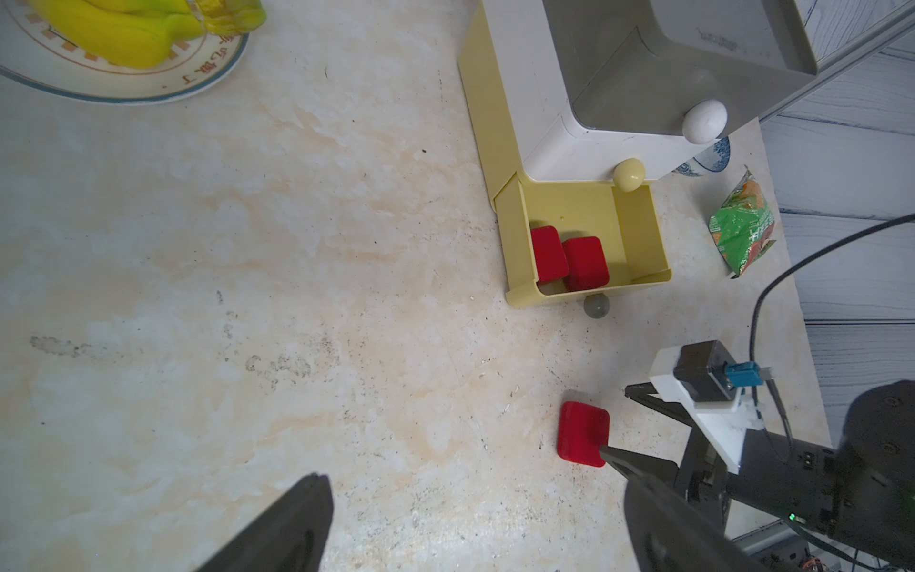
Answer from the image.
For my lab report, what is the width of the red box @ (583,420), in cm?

5.4 centimeters

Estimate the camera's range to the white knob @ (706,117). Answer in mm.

240 millimeters

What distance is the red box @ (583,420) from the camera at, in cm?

34.2 centimeters

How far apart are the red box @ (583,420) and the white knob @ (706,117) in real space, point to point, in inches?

10.8 inches

